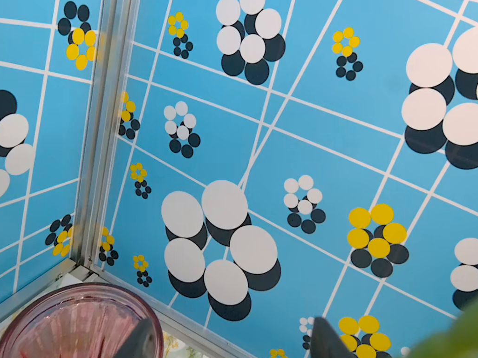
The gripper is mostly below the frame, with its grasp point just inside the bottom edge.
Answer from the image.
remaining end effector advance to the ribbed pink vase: 0.100 meters
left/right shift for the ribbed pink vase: left 0.100 meters
